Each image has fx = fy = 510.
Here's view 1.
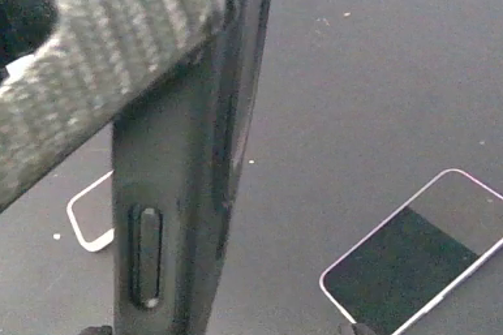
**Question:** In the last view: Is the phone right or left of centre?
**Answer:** right

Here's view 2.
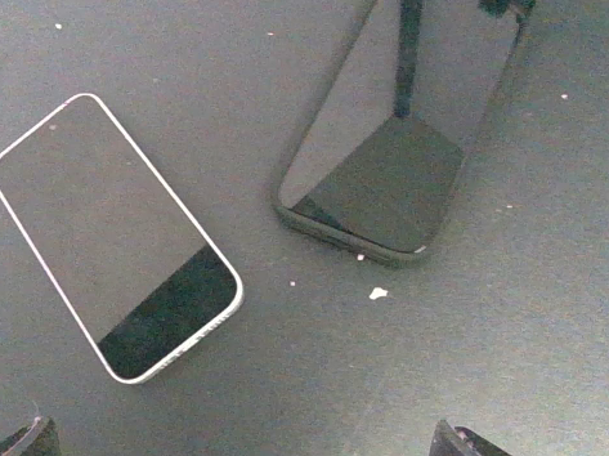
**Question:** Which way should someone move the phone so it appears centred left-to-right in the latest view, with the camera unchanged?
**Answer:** right

